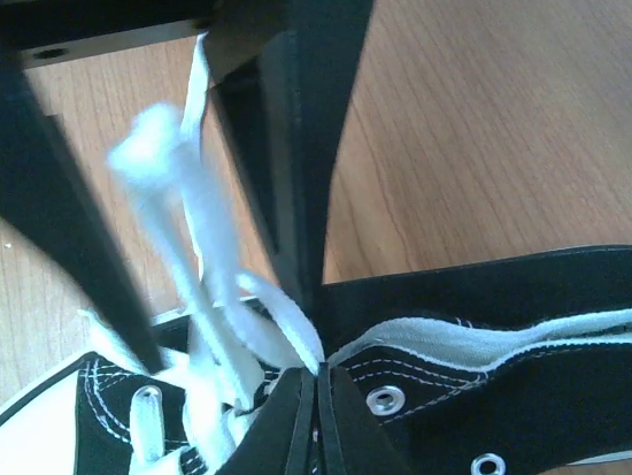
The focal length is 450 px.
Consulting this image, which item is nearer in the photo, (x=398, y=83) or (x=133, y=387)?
(x=133, y=387)

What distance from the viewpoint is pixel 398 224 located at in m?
0.186

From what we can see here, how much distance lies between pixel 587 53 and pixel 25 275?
0.898 feet

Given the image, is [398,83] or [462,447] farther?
[398,83]

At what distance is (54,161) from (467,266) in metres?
0.118

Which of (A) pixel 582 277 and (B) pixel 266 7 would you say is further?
(A) pixel 582 277

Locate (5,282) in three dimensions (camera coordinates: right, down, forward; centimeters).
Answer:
(-14.4, 2.1, 20.4)

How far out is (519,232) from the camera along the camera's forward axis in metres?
0.177

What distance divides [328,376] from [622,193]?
0.156m

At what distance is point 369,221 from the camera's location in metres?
0.188

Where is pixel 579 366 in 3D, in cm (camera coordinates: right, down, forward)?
(7.0, 3.4, 12.0)

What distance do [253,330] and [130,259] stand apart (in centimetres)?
12.1

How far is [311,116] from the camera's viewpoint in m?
0.087

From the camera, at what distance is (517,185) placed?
18.4cm

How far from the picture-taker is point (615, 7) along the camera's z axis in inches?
8.09

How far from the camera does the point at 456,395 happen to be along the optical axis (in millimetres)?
120

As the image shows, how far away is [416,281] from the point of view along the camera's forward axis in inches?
5.73
